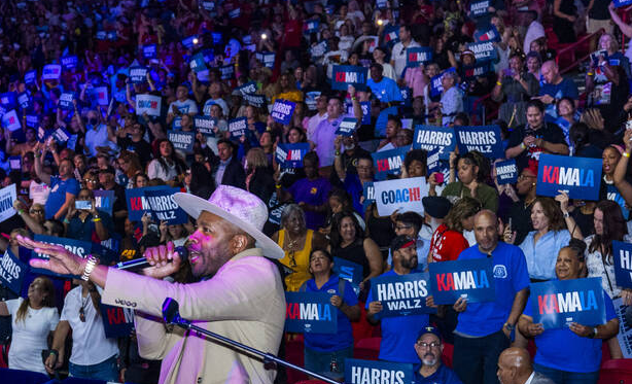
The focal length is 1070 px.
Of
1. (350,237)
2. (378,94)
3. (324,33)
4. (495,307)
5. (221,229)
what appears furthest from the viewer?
(324,33)

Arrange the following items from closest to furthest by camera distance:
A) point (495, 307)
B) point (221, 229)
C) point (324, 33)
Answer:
point (221, 229) < point (495, 307) < point (324, 33)

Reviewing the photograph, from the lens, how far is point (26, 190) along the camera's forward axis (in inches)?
570

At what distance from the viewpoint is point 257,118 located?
47.4 feet

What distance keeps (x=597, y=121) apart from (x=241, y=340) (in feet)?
24.5

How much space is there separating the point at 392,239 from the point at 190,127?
4.81m

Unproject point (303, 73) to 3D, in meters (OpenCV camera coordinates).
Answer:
(-0.20, -1.73, 15.76)

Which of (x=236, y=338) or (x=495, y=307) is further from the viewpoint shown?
(x=495, y=307)

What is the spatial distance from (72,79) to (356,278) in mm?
12469

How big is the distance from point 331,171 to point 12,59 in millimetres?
13544

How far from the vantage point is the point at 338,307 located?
28.7 feet

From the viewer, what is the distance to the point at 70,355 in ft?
30.7

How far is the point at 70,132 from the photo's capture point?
17.7 metres

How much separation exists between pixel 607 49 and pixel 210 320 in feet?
30.8

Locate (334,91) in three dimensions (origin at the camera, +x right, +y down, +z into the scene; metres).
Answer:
(0.25, -1.42, 15.19)

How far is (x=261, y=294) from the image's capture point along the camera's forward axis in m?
4.03

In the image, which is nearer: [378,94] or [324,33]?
[378,94]

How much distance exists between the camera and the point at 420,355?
295 inches

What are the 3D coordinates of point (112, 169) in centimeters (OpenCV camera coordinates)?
(-256, -29, 1332)

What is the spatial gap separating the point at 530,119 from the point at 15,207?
18.2ft

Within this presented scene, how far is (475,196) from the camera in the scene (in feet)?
32.2

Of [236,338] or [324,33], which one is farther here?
[324,33]

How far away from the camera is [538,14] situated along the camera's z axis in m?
14.6
